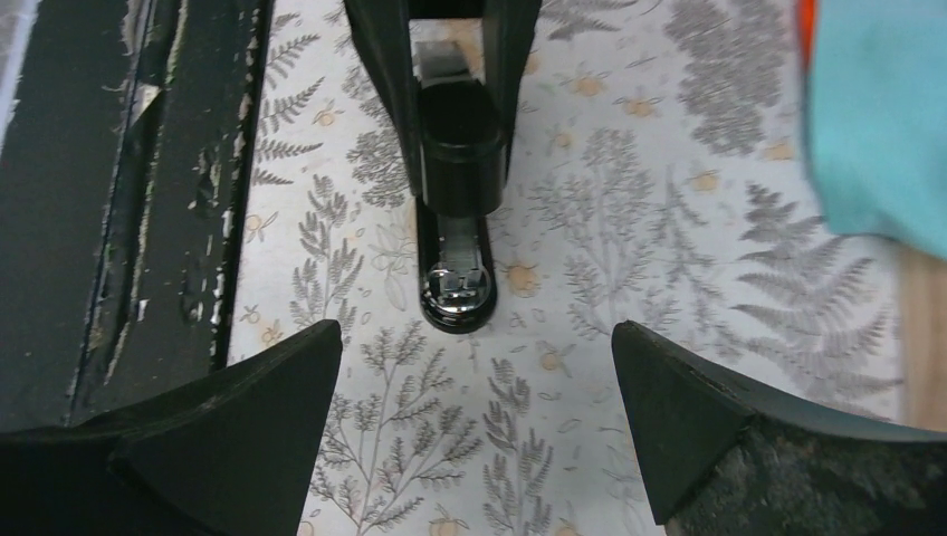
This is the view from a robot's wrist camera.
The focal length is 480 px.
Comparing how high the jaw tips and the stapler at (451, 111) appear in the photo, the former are lower.
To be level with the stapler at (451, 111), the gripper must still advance 2.5 inches.
